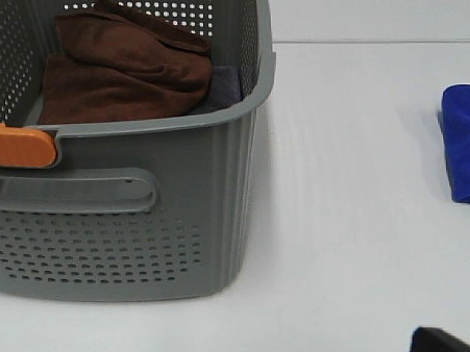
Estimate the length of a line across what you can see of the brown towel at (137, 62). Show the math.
Real size ≈ 18.5 cm
Edge pixels: (47, 62), (211, 62)
Size in pixels = 211 − 47 = 164 px
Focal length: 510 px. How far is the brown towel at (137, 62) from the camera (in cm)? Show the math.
Depth = focal length × real size ÷ size in pixels = 510 × 18.5 ÷ 164 = 57.5 cm
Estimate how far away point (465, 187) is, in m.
0.475
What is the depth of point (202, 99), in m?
0.556
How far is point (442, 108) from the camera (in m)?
0.550
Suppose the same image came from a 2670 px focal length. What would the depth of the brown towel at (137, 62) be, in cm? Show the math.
Depth = focal length × real size ÷ size in pixels = 2670 × 18.5 ÷ 164 = 301.2 cm
